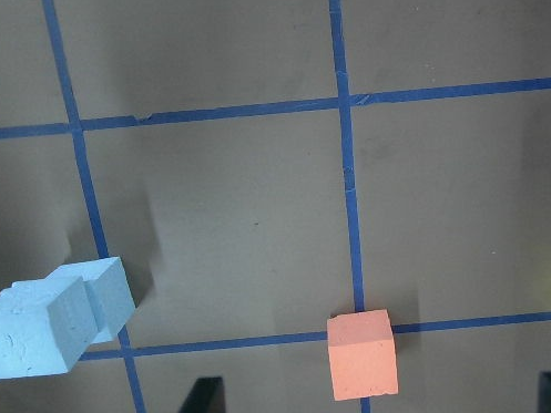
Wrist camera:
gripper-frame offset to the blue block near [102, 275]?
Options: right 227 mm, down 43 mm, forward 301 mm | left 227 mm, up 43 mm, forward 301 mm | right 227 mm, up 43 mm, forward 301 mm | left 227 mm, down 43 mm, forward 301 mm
left 227 mm, down 43 mm, forward 301 mm
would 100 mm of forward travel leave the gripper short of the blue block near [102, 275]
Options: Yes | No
Yes
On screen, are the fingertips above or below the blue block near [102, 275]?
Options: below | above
below
